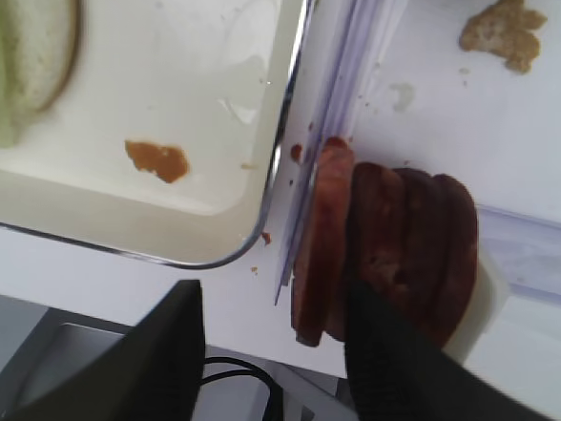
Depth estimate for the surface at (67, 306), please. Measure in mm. 227mm
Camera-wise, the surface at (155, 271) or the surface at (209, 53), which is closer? the surface at (209, 53)
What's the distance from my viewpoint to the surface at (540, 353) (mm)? 212mm
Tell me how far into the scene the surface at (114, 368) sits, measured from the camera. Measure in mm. 79mm
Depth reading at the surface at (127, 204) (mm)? 193mm
